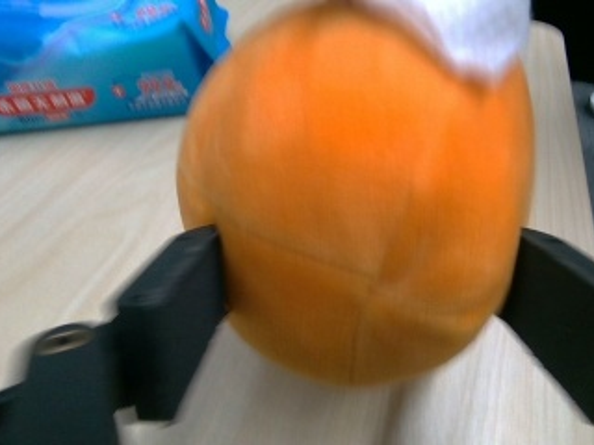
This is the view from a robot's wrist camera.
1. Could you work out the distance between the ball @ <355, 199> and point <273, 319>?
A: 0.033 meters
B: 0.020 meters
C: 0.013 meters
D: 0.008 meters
A: 0.033 meters
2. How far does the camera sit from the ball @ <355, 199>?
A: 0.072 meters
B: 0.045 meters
A: 0.072 meters
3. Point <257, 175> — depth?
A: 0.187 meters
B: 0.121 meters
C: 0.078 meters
C: 0.078 meters
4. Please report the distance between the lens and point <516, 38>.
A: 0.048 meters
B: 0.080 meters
B: 0.080 meters
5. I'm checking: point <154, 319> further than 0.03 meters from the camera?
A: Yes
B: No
A: Yes
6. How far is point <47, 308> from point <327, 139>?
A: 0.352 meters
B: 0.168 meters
B: 0.168 meters
